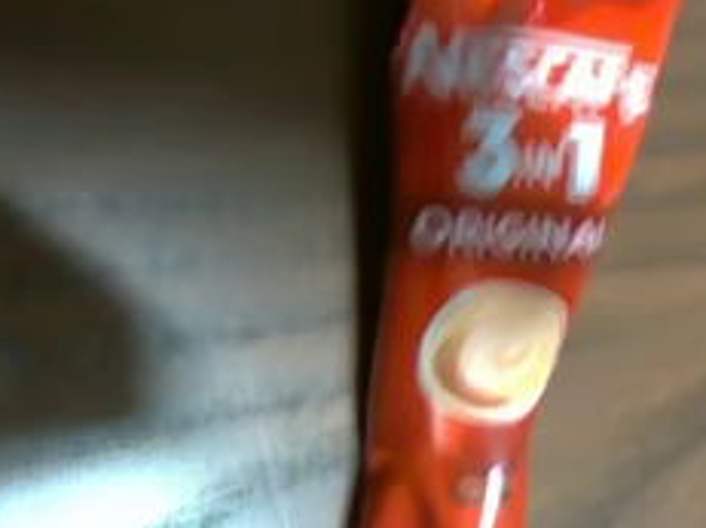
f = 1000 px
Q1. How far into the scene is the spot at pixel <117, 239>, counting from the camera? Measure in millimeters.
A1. 110 mm

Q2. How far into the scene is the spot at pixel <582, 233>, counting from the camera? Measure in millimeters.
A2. 114 mm

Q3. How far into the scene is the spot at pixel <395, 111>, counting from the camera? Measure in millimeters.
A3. 115 mm

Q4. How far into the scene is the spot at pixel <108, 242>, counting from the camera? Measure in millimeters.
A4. 109 mm

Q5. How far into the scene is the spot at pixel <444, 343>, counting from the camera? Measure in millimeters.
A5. 116 mm

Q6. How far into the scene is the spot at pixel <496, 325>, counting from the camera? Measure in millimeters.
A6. 115 mm

